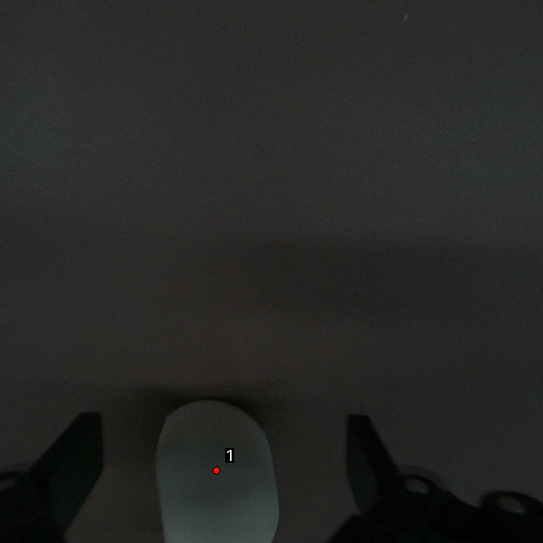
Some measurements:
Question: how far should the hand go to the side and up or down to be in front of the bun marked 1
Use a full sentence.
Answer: To face the bun marked 1 head-on, the hand should translate 0.002 m to the left and 0.008 m down.

